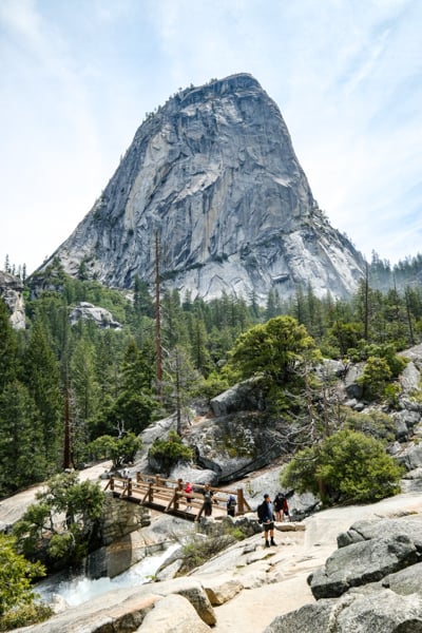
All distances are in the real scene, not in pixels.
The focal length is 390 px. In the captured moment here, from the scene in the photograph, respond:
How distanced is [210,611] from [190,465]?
2275 cm

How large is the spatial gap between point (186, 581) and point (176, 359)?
27076mm

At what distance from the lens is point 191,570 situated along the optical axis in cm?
1302

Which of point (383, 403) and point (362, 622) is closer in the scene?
point (362, 622)

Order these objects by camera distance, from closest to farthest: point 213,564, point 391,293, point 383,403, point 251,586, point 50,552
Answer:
point 251,586, point 213,564, point 50,552, point 383,403, point 391,293

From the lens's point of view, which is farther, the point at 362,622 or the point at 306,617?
the point at 306,617

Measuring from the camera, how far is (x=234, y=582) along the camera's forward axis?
28.0ft

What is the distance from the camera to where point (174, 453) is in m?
28.4

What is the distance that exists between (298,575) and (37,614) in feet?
25.6

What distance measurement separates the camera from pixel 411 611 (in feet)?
11.9

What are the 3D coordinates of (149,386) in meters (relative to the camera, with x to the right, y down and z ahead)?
(-6.87, 7.81, 43.25)

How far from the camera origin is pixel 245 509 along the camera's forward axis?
60.4 feet

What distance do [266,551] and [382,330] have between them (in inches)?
1952

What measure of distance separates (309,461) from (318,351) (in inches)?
530

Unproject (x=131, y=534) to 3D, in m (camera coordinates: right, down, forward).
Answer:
(-4.45, 12.18, 21.72)

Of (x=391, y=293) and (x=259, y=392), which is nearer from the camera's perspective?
(x=259, y=392)

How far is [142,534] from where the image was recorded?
69.4 ft

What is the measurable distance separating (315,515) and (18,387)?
96.3ft

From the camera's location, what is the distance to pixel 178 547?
733 inches

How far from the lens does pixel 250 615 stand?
707cm

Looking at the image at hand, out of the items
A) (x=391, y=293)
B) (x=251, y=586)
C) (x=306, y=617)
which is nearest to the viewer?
(x=306, y=617)

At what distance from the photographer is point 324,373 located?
77.7ft

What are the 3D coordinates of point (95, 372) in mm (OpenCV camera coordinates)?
(-18646, 9110, 62719)
